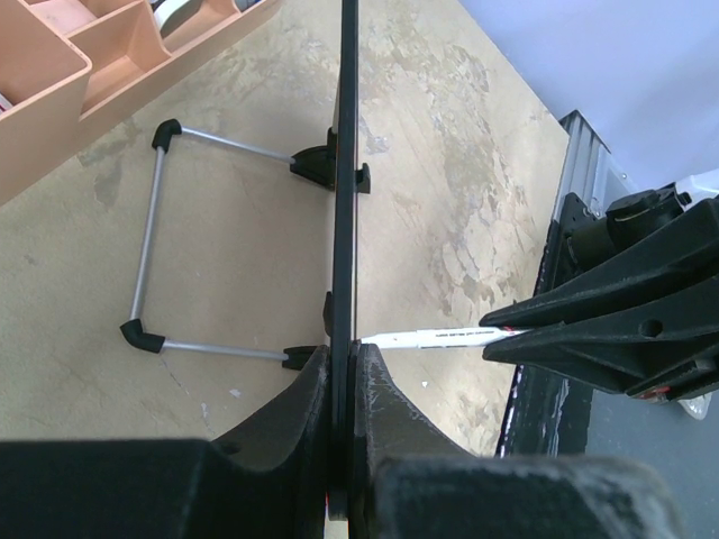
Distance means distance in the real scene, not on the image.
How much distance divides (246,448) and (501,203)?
53.6 cm

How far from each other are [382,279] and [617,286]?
0.220 m

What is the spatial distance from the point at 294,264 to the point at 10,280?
17.5cm

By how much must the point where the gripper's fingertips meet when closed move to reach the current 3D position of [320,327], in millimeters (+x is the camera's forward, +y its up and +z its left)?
(217, -17, 26)

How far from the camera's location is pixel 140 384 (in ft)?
0.923

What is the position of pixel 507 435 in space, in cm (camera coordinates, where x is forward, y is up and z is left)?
(43.9, -15.3, -13.7)

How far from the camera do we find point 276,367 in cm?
33.3

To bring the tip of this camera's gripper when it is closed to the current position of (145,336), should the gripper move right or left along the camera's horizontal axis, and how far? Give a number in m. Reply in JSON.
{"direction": "left", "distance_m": 0.123}

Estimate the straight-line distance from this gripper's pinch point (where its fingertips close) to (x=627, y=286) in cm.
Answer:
14.6

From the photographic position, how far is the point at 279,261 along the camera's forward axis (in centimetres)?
36.3

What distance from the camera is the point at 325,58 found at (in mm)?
469

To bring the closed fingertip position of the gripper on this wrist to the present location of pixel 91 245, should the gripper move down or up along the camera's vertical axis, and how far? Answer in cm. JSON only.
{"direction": "up", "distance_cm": 4.1}

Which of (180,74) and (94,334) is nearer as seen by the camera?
(94,334)

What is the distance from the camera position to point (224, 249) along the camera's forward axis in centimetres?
34.1

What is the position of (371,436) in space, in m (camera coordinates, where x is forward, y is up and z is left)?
(0.078, -0.027, -0.002)

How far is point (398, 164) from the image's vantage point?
1.573 feet

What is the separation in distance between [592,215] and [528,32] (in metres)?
0.292

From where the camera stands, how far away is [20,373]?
251 millimetres

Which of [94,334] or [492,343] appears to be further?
[94,334]

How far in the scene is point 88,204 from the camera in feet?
0.979

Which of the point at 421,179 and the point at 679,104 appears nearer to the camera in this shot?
the point at 421,179

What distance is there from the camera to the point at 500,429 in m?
0.439

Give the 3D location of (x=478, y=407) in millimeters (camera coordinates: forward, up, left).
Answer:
(432, -125, -108)

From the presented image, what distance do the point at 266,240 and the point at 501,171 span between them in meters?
0.347

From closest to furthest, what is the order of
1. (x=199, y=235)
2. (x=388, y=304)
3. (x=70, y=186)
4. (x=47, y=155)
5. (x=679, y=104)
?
(x=47, y=155), (x=70, y=186), (x=199, y=235), (x=388, y=304), (x=679, y=104)

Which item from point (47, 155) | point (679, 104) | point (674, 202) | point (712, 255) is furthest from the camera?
point (679, 104)

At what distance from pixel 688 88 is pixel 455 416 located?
622 millimetres
